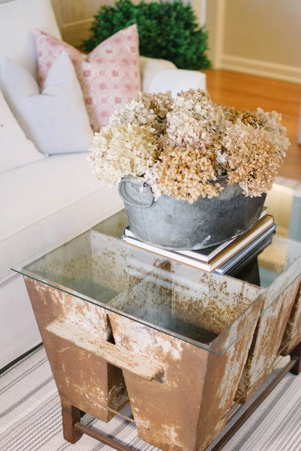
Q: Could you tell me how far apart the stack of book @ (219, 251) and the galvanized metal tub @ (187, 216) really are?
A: I get 0.15 m.
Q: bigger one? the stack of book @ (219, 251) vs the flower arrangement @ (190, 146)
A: Probably the flower arrangement.
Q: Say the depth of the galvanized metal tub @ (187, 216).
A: Roughly 2.02 m from the viewpoint.
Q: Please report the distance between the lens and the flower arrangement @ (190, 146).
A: The depth is 1.97 m.
